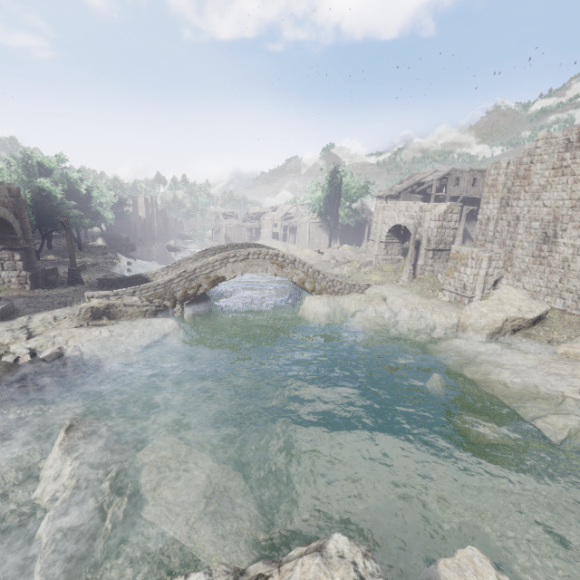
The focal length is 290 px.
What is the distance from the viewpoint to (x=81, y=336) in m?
13.4

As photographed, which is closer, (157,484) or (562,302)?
(157,484)

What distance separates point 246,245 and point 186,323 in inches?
320

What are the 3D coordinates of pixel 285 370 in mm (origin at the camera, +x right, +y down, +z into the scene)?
(-201, 3956, 14305)

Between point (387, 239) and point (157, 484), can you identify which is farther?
point (387, 239)

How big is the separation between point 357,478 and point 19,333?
576 inches

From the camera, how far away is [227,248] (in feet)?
73.9

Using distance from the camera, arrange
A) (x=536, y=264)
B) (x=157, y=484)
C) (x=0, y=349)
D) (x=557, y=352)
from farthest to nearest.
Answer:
1. (x=536, y=264)
2. (x=557, y=352)
3. (x=0, y=349)
4. (x=157, y=484)

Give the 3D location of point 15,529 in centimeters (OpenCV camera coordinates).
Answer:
(-570, 498, 603)

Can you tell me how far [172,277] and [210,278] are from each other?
7.53 feet

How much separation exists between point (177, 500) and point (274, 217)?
61.8 m

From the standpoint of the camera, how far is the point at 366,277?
27.3 meters

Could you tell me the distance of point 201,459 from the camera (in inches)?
330

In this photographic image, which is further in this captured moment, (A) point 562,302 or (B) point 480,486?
(A) point 562,302

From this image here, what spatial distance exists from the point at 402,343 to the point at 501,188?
1245cm

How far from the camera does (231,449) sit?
9312mm

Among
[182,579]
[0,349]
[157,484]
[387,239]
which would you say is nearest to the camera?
[182,579]

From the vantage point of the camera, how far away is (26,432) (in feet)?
27.3

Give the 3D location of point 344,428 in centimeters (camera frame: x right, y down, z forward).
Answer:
(197, 497, 1043)

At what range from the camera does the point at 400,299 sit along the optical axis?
2123 centimetres

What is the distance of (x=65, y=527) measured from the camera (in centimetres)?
580

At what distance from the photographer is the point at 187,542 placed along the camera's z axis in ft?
21.2

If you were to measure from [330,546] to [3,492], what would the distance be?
7.82 metres
